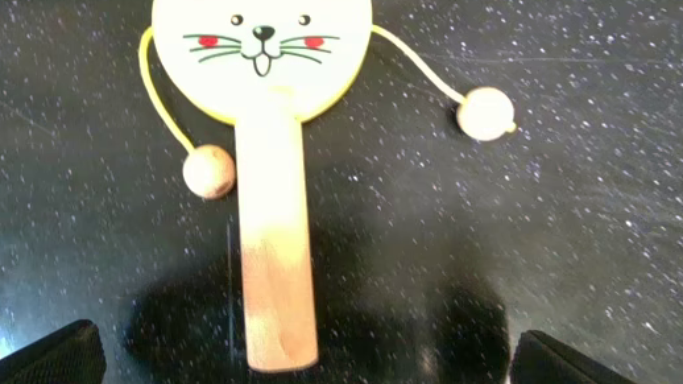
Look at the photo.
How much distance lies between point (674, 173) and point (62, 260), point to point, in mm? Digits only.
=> 148
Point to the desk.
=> (600, 250)
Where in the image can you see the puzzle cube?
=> puzzle cube not visible
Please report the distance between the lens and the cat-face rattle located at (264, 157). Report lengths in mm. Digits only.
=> 83
